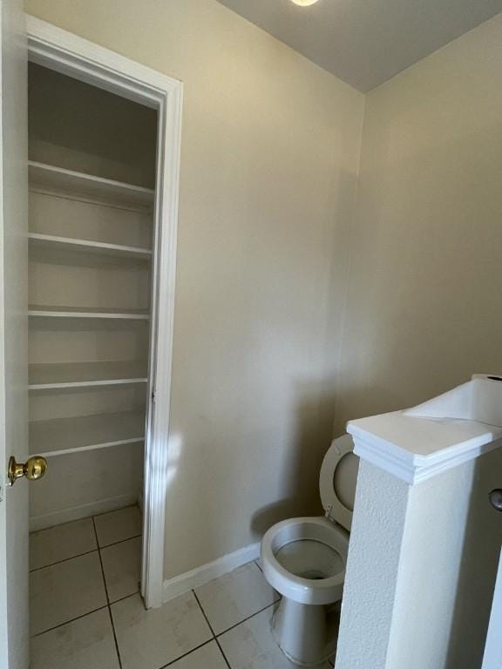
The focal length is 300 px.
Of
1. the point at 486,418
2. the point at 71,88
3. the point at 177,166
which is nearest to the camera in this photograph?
the point at 486,418

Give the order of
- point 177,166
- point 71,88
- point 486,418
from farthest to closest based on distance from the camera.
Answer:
1. point 71,88
2. point 177,166
3. point 486,418

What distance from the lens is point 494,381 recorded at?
0.69 meters

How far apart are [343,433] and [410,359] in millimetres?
585

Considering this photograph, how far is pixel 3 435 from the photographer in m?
0.63

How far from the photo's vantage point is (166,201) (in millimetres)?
1173

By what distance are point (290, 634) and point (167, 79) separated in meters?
2.19

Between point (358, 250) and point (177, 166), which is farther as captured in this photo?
point (358, 250)

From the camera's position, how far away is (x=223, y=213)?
1.31 meters

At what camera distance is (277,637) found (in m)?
1.27

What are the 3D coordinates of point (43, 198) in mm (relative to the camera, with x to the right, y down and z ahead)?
(-1055, -692, 1536)

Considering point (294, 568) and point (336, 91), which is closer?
point (294, 568)

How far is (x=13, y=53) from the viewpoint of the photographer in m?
0.71

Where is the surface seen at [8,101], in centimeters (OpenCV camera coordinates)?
(-53, -51, 66)

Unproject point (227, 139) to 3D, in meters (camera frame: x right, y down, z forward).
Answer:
(-0.10, -0.82, 1.28)

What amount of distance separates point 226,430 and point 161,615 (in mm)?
827

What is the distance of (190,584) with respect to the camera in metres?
1.45

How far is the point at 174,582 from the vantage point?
1407 millimetres

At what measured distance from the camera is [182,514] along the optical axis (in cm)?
140

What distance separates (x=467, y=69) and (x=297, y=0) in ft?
2.52

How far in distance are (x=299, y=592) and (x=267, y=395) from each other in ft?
2.55

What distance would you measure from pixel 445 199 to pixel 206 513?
1.80 metres

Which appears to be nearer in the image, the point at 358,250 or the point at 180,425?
the point at 180,425
